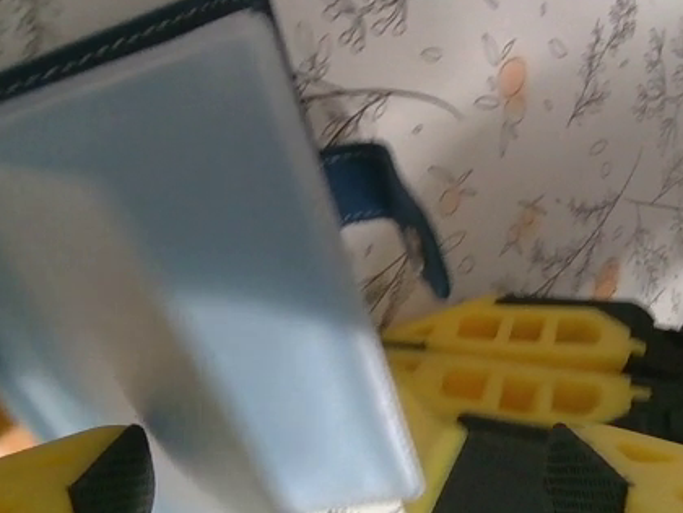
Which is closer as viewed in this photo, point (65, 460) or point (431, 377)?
point (65, 460)

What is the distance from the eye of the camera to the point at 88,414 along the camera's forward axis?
0.12m

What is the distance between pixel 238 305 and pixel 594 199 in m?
0.17

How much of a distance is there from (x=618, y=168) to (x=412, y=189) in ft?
0.36

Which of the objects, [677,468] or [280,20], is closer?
[677,468]

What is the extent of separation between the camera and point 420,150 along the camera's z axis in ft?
0.55

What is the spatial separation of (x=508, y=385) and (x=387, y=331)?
0.134 ft

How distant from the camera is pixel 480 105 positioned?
180mm

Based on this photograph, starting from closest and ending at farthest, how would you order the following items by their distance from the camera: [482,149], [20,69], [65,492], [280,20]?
[65,492] < [20,69] < [280,20] < [482,149]

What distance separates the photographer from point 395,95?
0.16m

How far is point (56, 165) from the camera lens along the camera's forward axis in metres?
0.10

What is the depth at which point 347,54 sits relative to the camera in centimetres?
14.6

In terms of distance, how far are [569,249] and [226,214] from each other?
16.2 centimetres

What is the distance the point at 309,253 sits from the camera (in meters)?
0.11

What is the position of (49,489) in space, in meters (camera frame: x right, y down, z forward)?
(-0.033, 0.026, 0.072)

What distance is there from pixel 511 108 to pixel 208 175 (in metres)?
0.12

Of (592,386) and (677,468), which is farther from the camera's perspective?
(592,386)

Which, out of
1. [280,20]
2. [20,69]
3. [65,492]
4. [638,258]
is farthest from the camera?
[638,258]

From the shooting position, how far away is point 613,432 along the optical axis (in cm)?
8.6

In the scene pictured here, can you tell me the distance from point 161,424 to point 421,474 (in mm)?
54

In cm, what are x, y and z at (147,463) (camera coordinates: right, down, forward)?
(-2.9, 3.1, 9.5)

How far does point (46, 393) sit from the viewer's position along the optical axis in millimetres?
112

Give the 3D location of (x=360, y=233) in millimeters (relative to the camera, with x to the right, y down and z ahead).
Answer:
(5, -6, 162)
